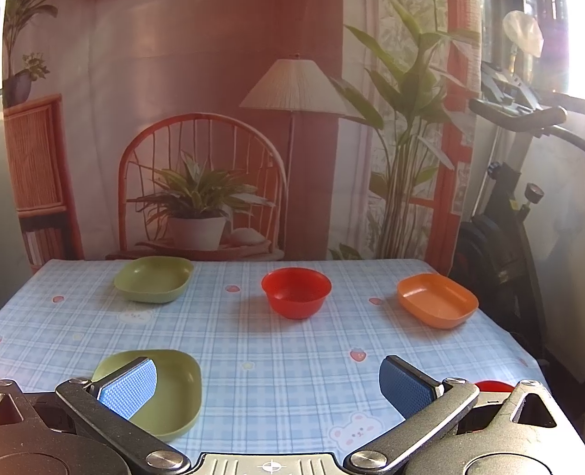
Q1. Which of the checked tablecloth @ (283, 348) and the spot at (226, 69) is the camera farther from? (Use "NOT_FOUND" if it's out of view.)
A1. spot at (226, 69)

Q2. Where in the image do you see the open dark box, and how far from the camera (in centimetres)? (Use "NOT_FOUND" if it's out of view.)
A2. NOT_FOUND

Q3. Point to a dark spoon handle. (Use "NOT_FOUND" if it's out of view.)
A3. NOT_FOUND

